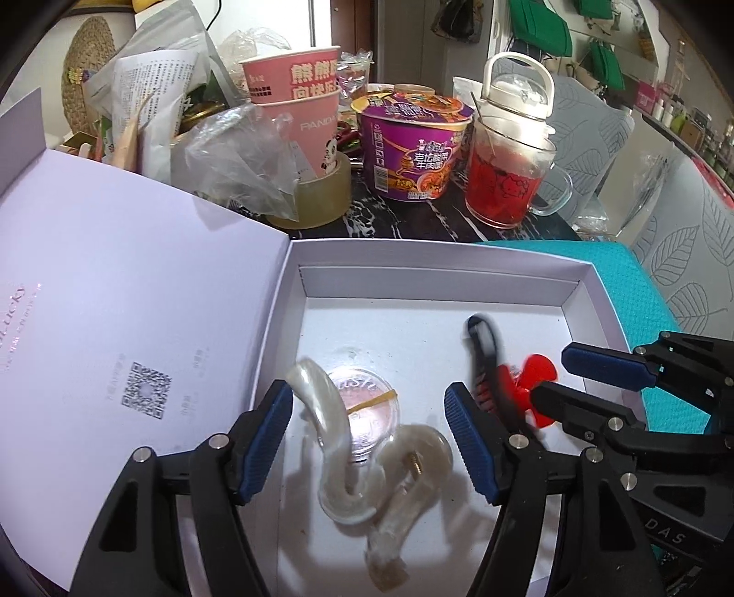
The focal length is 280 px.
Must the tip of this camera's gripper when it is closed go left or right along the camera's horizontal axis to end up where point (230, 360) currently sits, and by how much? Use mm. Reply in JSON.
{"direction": "left", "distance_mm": 58}

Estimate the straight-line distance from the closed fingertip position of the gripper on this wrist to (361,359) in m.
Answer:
0.050

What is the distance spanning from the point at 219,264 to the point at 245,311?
0.029 m

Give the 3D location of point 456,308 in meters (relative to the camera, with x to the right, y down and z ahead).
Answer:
(0.067, -0.002, 0.202)

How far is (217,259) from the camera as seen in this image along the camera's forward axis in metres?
0.127

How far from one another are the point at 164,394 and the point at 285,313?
0.084 metres

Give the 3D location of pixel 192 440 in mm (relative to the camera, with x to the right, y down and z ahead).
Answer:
(-67, 50, 86)

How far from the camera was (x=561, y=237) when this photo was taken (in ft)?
0.924

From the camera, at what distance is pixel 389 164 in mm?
264

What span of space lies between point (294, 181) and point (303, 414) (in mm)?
174

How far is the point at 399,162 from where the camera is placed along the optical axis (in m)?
0.258

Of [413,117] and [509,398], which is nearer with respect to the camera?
[509,398]

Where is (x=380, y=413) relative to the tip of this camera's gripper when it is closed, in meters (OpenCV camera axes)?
(0.009, 0.023, 0.021)

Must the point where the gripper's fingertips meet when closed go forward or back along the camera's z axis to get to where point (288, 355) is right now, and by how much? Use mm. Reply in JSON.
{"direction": "forward", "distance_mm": 32}

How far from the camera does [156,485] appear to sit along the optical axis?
0.051m

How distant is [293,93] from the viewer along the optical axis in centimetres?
16.6

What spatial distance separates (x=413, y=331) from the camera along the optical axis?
191 millimetres

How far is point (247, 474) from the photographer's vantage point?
0.064 m

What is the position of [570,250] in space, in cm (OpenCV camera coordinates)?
(22.1, -6.6, 24.1)

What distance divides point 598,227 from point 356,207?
149.2cm

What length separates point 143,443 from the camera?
73mm

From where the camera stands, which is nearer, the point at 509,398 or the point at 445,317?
the point at 509,398

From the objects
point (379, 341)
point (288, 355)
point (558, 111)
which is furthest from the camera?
point (558, 111)

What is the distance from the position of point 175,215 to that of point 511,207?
0.292 m

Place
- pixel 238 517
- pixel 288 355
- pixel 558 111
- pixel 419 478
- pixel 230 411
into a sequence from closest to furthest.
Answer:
pixel 238 517 < pixel 230 411 < pixel 419 478 < pixel 288 355 < pixel 558 111

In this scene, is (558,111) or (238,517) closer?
(238,517)

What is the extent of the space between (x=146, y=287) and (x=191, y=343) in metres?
0.035
